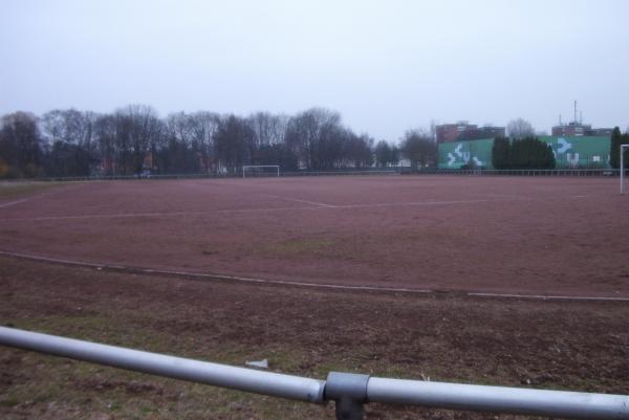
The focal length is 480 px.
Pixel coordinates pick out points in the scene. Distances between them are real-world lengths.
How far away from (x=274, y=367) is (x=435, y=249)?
26.2ft

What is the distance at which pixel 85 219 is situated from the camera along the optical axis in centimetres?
2091

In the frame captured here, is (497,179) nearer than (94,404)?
No

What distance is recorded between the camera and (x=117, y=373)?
4715 millimetres

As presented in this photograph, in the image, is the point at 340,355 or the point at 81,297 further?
the point at 81,297

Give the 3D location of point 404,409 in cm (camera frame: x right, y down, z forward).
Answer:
(76, 169, 407)

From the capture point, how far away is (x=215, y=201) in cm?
3114

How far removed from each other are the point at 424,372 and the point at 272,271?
5.42m

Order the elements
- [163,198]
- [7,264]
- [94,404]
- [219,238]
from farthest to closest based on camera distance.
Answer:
[163,198] > [219,238] > [7,264] > [94,404]

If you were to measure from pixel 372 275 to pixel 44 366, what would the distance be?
593 cm

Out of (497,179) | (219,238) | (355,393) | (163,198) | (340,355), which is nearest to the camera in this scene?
(355,393)

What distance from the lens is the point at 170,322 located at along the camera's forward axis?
6.46 m

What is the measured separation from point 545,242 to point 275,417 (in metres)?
11.3

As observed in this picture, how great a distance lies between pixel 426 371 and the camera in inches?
191

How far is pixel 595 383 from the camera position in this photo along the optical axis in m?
4.56

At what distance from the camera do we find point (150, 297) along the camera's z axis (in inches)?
304

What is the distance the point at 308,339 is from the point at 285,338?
0.94 feet

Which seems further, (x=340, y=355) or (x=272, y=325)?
(x=272, y=325)

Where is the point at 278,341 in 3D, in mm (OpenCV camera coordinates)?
(-431, 1575, 5730)

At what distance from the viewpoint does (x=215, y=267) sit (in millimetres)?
10273

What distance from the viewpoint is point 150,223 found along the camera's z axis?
18828 mm

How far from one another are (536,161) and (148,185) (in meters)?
60.8

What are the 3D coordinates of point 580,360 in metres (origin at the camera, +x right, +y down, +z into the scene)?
(2.82, 1.60, 5.09)
